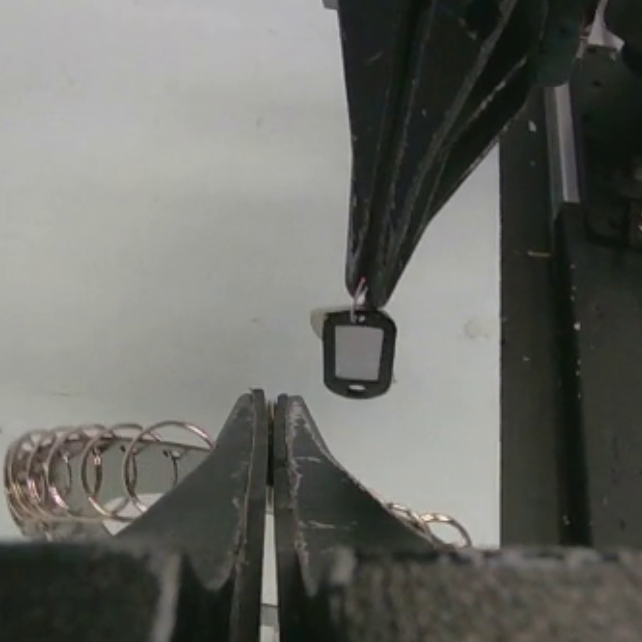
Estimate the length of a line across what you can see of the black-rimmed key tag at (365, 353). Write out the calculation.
Physical size ~ 2.0 cm
Edge pixels: (324, 353), (394, 353)
Size in pixels = 394 - 324 = 70 px
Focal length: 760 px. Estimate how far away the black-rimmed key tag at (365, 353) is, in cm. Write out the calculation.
Depth = focal length * physical size / size in pixels = 760 * 2.0 / 70 = 21.7 cm
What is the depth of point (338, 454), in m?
0.372
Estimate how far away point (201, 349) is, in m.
0.401
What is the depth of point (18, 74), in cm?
52.3
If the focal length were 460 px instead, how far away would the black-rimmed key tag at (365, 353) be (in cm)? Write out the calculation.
Depth = focal length * physical size / size in pixels = 460 * 2.0 / 70 = 13.1 cm
